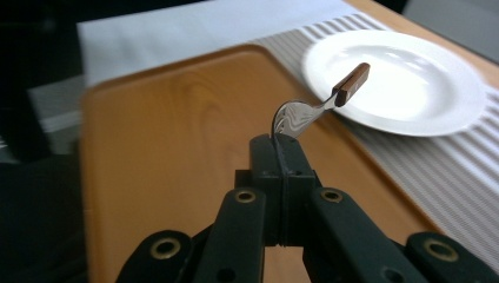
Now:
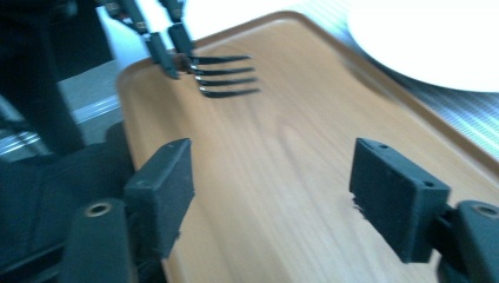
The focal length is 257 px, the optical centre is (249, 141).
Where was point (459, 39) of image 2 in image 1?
[396, 84]
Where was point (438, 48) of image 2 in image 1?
[377, 91]
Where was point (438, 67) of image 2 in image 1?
[374, 107]
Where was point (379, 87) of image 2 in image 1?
[321, 121]
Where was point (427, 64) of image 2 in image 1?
[365, 104]
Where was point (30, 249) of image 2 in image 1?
out of view
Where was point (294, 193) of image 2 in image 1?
hidden
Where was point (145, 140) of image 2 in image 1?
[99, 154]
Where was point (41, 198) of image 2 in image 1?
out of view
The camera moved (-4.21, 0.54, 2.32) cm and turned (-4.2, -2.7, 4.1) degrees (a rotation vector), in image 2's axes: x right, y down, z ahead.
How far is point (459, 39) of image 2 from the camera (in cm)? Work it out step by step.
Match in image 1: (396, 84)
Lens distortion: small
With the camera's turn undone = (396, 84) rotated by (4.2, 2.7, -4.1) degrees = (410, 50)
Disparity in x = 410 - 459 = -49 px
Pixels from centre = 410 - 249 = 161 px
Depth = (focal length * move right - pixels from centre * move ahead) / disparity = (257 * (-4.21) - 161 * 2.32) / (-49) = (-1081.97 - 373.52) / (-49) = -1455.49 / (-49) = 29.7 cm
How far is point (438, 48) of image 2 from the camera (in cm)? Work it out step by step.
Match in image 1: (377, 91)
Lens distortion: small
With the camera's turn undone = (377, 91) rotated by (4.2, 2.7, -4.1) degrees = (390, 60)
Disparity in x = 390 - 438 = -48 px
Pixels from centre = 390 - 249 = 141 px
Depth = (focal length * move right - pixels from centre * move ahead) / disparity = (257 * (-4.21) - 141 * 2.32) / (-48) = (-1081.97 - 327.12) / (-48) = -1409.09 / (-48) = 29.4 cm
